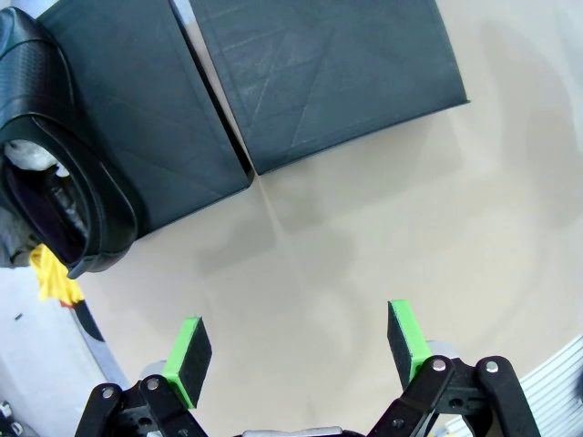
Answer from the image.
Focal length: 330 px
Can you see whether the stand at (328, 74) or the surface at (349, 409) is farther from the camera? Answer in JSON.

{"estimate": "surface at (349, 409)"}

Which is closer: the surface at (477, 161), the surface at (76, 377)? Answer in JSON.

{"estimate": "surface at (477, 161)"}

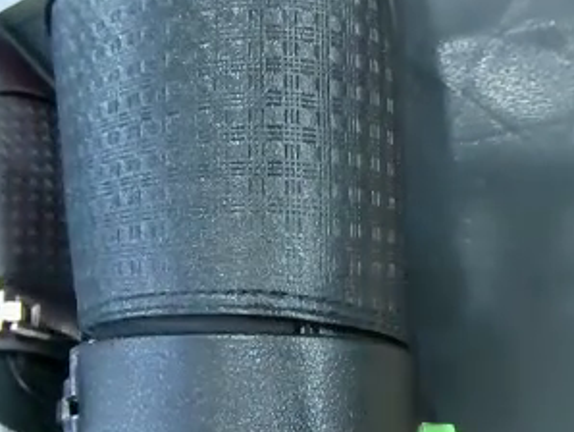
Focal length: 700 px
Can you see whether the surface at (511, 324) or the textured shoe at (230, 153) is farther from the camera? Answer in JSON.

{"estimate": "surface at (511, 324)"}

